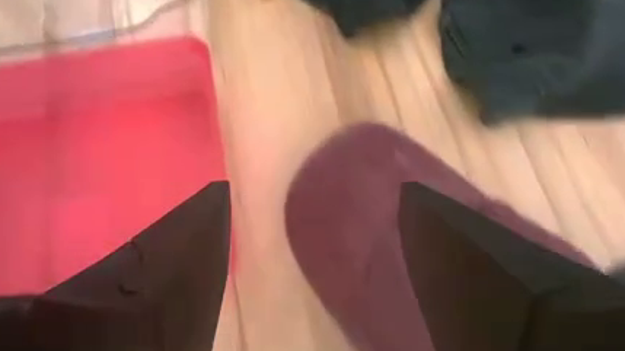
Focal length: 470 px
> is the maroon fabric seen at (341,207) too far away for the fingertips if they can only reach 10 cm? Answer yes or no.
Yes.
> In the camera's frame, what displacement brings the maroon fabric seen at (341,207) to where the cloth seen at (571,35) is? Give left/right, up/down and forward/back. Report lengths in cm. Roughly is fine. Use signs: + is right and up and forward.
(20, 13, 4)
